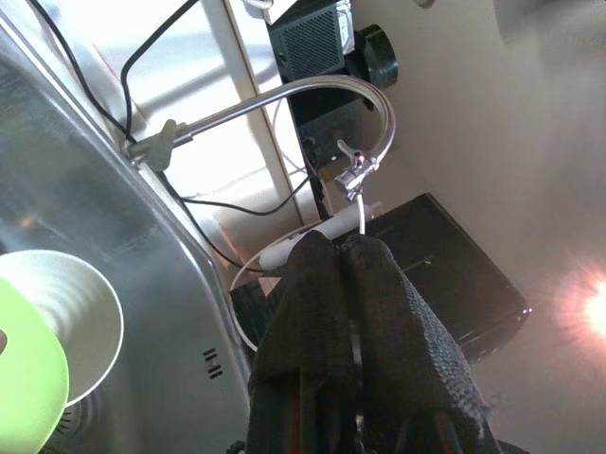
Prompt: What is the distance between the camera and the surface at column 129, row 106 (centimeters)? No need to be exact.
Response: 47 centimeters.

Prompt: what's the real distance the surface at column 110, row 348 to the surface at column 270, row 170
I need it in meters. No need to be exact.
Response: 0.42 meters.

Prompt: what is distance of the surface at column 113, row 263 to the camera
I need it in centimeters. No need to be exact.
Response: 56 centimeters.

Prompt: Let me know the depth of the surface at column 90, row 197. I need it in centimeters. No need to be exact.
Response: 47 centimeters.

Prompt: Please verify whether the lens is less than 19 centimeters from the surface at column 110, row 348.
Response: No.

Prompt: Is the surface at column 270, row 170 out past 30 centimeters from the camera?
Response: Yes.

